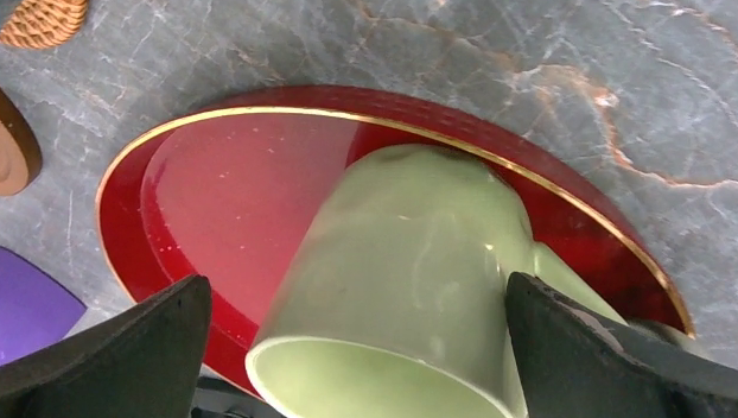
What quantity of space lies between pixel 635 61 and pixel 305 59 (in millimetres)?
107

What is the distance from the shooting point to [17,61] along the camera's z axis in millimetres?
228

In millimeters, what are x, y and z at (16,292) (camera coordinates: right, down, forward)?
(-264, 62, 376)

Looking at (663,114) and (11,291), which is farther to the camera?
(11,291)

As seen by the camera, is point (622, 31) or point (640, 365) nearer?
point (640, 365)

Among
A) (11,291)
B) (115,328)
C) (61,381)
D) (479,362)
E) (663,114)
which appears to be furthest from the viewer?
(11,291)

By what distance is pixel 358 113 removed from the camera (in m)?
0.161

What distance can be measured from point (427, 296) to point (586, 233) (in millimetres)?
97

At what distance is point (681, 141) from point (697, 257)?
0.192 ft

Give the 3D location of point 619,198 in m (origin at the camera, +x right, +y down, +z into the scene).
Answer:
(0.093, -0.004, 0.190)

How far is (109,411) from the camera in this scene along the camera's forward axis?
8.6 centimetres

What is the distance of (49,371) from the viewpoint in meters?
0.077

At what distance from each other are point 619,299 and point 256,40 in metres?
0.180

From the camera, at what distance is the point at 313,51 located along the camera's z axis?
0.181m

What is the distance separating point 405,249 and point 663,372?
79 millimetres

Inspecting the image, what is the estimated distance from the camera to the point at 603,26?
0.486ft

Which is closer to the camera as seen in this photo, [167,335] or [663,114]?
[167,335]

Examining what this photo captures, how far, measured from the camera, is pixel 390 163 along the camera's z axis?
0.587 feet

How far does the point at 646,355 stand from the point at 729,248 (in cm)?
14.0

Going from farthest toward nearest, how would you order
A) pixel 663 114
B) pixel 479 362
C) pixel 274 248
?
1. pixel 274 248
2. pixel 663 114
3. pixel 479 362

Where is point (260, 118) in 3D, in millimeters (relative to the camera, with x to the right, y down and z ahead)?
(-44, -36, 206)

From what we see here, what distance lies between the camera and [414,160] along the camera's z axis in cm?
17.7

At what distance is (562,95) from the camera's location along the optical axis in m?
0.167
